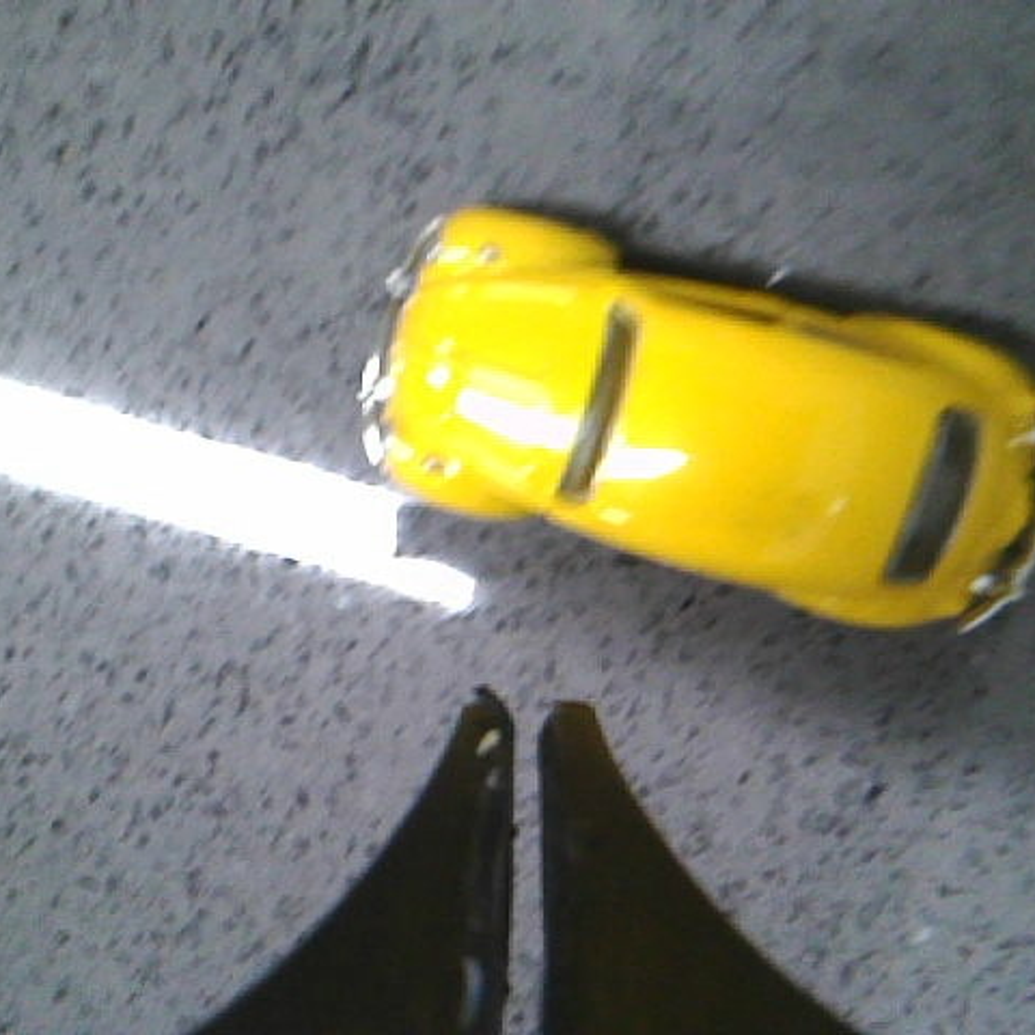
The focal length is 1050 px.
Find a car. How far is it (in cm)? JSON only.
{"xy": [857, 464], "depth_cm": 15.2}
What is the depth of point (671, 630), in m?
0.196
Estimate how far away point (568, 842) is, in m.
0.085
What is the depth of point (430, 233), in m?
0.192
